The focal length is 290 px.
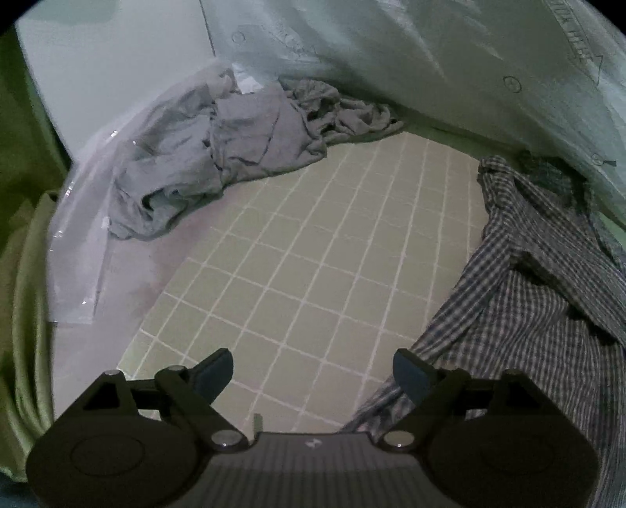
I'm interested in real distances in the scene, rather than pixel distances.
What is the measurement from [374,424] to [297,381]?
73 mm

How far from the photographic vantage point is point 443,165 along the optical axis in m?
0.399

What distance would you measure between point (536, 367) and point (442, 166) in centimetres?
32.4

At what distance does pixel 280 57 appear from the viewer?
43.3cm

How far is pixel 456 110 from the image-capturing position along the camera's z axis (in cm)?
38.8

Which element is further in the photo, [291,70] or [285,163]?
[291,70]

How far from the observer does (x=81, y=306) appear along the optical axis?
0.260m

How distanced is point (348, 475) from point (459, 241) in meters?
0.332

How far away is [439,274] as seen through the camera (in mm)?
293

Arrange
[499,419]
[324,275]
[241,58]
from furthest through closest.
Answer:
1. [241,58]
2. [324,275]
3. [499,419]

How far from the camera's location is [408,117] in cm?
45.5

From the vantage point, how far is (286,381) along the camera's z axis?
0.774 feet

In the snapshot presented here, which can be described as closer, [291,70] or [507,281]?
[507,281]

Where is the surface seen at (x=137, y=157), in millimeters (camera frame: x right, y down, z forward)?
(-257, -199, 346)

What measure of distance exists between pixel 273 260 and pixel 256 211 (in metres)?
0.076

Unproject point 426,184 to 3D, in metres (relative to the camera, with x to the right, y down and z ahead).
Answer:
(0.160, -0.150, 0.371)

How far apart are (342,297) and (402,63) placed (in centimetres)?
39.4

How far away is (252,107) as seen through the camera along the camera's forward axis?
0.444 metres

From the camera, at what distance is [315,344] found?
253mm

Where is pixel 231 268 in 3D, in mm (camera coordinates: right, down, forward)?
(-82, -23, 292)

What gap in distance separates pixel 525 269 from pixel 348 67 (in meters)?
0.432

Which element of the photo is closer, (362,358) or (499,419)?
(499,419)

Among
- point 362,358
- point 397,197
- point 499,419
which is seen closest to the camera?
point 499,419
